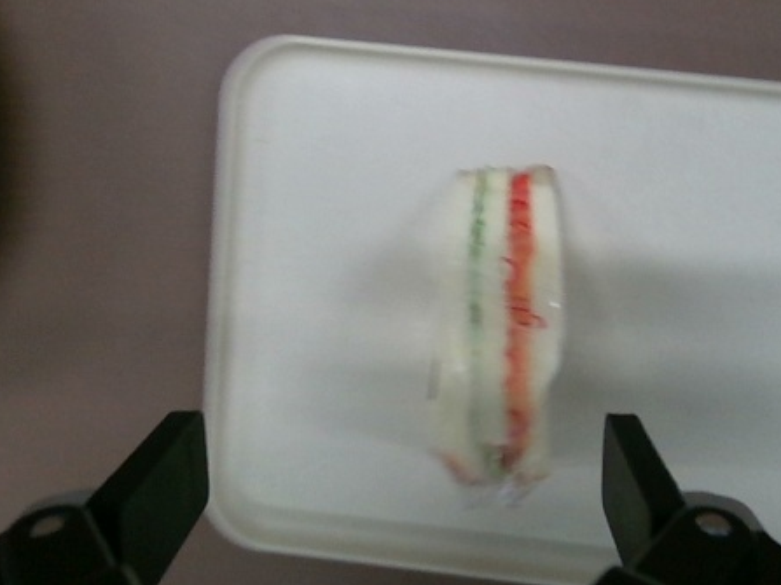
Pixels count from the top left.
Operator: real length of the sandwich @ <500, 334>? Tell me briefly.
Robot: 5.8 inches, roughly.
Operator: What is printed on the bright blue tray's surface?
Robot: The tray is white rather than bright blue, and no print can be seen on it.
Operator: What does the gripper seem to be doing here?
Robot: Picking up or placing a sandwich
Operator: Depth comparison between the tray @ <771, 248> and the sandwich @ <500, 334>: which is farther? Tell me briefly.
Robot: That's the tray.
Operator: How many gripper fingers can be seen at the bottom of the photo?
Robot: Two fingers
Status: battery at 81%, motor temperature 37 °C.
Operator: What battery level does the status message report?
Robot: The battery is reported at 81%.
